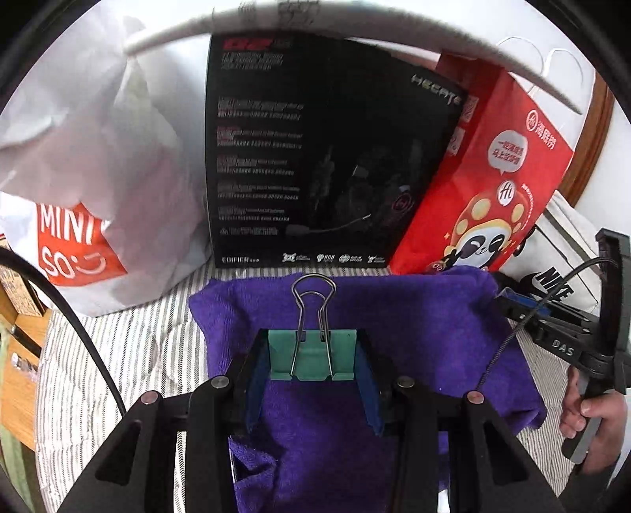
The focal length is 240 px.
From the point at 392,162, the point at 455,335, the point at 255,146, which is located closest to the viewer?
the point at 255,146

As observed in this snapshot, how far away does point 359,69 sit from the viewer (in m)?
0.122

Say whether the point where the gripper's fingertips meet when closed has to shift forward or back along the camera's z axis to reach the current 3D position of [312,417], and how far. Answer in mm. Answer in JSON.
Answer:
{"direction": "forward", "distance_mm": 40}

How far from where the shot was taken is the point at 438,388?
7.90 inches

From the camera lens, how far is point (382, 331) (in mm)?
234

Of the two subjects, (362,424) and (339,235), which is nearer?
(362,424)

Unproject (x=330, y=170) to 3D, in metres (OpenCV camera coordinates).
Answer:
(0.016, -0.086, 0.187)

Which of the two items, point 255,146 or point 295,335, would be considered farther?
point 255,146

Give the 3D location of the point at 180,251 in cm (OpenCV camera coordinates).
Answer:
(-12.4, -2.1, 20.5)

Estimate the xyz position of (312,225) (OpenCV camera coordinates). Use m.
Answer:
(0.001, -0.047, 0.230)

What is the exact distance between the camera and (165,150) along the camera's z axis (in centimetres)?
12.8

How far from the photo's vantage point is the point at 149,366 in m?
0.172

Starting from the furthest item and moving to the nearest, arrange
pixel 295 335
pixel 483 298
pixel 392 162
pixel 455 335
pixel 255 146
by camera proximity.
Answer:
pixel 483 298, pixel 455 335, pixel 392 162, pixel 255 146, pixel 295 335

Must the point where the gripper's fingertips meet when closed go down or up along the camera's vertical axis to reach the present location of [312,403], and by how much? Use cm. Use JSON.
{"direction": "down", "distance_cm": 7.2}

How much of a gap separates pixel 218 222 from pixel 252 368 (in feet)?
0.530

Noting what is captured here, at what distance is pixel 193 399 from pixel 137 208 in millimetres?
122

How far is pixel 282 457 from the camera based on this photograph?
0.475 feet

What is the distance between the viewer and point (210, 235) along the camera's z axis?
0.237 metres

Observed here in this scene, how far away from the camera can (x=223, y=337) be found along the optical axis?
0.171 m

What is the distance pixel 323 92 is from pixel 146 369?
26.7 cm

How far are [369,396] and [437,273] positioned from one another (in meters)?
0.258

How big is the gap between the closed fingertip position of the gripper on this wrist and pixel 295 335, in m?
0.018

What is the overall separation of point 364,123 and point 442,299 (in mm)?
221

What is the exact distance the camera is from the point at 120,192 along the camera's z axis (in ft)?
0.317

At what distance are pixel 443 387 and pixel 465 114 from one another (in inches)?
10.37

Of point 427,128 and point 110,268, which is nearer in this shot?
point 110,268

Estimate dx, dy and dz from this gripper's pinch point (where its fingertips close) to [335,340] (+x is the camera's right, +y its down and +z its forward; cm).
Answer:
(1.2, -0.3, -1.8)
